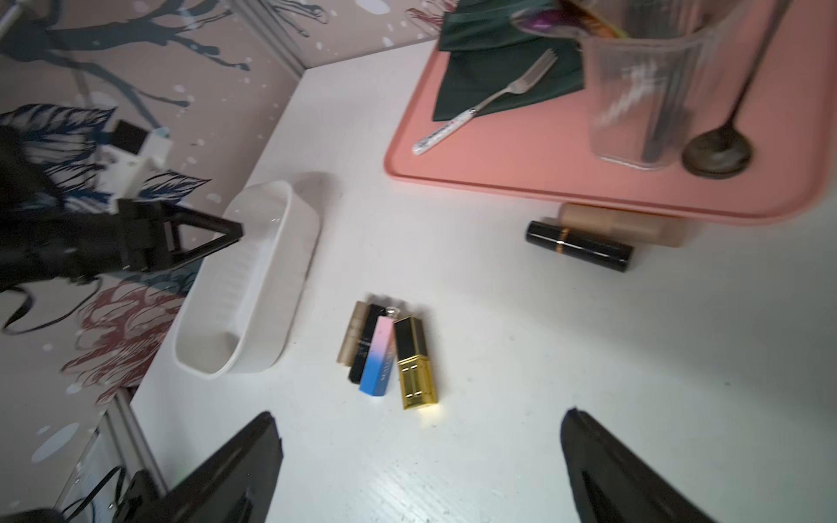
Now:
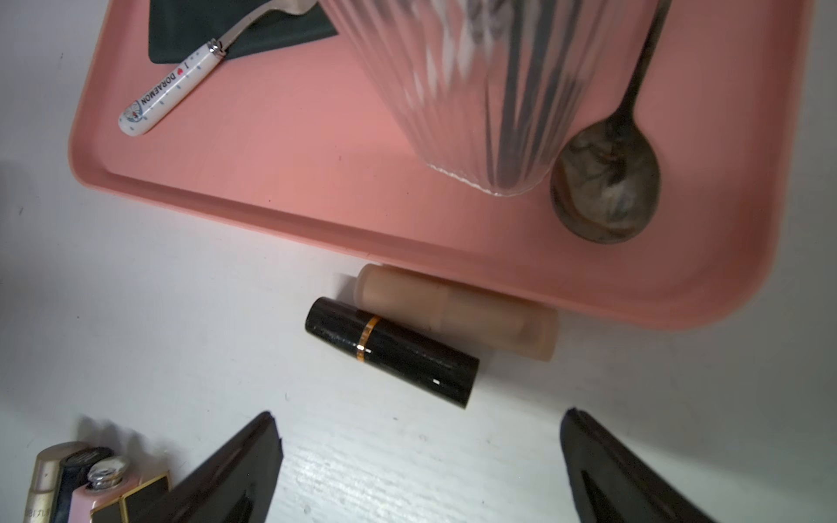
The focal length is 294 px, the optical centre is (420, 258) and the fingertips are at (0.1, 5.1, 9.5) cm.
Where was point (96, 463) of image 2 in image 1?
[387, 307]
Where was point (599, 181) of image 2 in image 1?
[711, 152]
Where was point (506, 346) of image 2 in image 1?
[651, 240]
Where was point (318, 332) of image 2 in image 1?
[532, 237]
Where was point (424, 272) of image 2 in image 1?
[600, 204]
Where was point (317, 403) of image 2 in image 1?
[523, 282]
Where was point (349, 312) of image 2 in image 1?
[551, 226]
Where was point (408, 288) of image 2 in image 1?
[590, 212]
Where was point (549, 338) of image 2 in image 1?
[679, 233]
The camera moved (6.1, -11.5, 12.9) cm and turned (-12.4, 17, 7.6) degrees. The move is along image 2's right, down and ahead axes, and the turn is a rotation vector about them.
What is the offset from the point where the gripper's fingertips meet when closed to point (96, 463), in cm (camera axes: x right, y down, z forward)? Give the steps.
Match in image 1: (387, 307)
Lens distortion: small
With the camera's turn undone = (387, 307) rotated by (12.4, -17, -7.6) degrees = (297, 254)
Parallax in y = 254 − 463 = -209 px
Pixels from centre = 254 − 258 = -4 px
Depth = (focal length × move down − pixels from centre × move ahead) / parallax = (294 × (-11.5) − (-4) × 12.9) / (-209) = (-3381 − (-51.6)) / (-209) = -3329.4 / (-209) = 15.9 cm
Right of the camera ≈ -17.6 cm
Down from the camera ≈ 10.4 cm
From the fingertips = (right, down, depth) − fingertips = (-17.6, 10.4, 15.9) − (0.1, 5.1, 9.5) = (-17.7, 5.3, 6.4) cm
Is that point where the fingertips would close? no
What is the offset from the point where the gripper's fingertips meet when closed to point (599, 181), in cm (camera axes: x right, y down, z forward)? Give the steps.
Match in image 1: (711, 152)
Lens distortion: small, but non-square pixels can throw off triangulation
Depth by eye ≈ 11.2 cm
Right of the camera ≈ 6.8 cm
Down from the camera ≈ -2.7 cm
From the fingertips = (right, down, depth) − fingertips = (6.8, -2.7, 11.2) − (0.1, 5.1, 9.5) = (6.7, -7.8, 1.7) cm
Is that point where the fingertips would close? no
